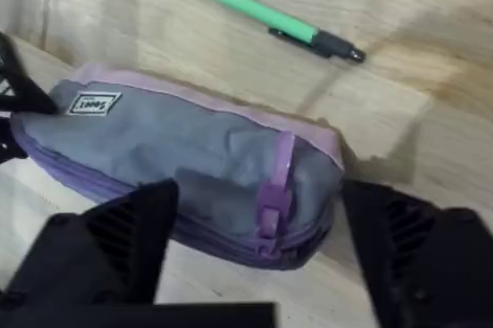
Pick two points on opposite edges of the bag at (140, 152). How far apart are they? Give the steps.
True span ≈ 20.5 cm
Opposite edges: (13, 115), (332, 210)
Apparent span = √((332 − 13)² + (210 − 115)²) = 333 px
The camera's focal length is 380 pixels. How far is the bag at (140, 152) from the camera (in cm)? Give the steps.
Depth = focal length × true span ÷ apparent span = 380 × 20.5 ÷ 333 = 23.4 cm
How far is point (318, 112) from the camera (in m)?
0.255
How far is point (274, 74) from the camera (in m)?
0.260
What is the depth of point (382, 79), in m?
0.235
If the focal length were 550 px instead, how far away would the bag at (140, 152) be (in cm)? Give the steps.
Depth = focal length × true span ÷ apparent span = 550 × 20.5 ÷ 333 = 33.9 cm
